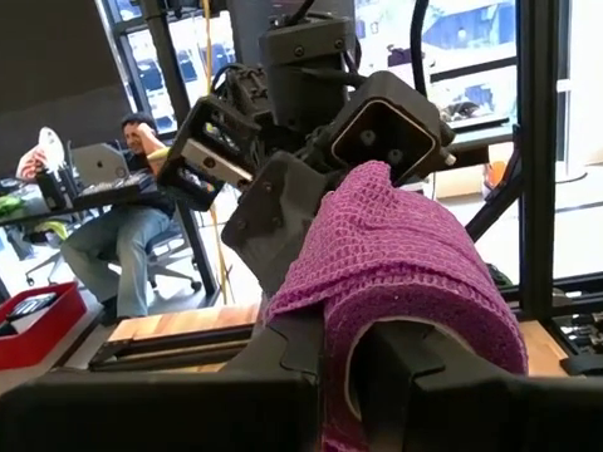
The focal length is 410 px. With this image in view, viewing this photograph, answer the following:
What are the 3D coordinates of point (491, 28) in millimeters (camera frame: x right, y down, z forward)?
(1338, -1390, 2877)

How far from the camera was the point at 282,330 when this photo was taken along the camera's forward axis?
7.4 cm

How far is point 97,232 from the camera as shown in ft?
7.74

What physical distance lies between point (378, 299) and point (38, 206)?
7.927ft

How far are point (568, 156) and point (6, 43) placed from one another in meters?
4.18

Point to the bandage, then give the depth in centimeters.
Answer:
[407, 271], 8.5 centimeters

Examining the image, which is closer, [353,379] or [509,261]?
[353,379]

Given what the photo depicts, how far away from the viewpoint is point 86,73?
2.94 m

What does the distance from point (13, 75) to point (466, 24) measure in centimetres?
329.3

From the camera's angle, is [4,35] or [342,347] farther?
[4,35]

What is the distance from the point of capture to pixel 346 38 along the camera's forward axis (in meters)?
0.26

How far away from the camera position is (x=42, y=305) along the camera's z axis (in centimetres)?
236.3

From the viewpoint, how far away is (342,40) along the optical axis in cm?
26.2

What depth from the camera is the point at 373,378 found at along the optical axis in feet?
0.25

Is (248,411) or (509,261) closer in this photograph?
(248,411)

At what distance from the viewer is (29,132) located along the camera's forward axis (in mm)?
3043

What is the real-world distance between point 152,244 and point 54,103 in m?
1.53

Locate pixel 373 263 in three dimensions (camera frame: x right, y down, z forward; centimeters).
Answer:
(1.5, 0.8, 8.7)
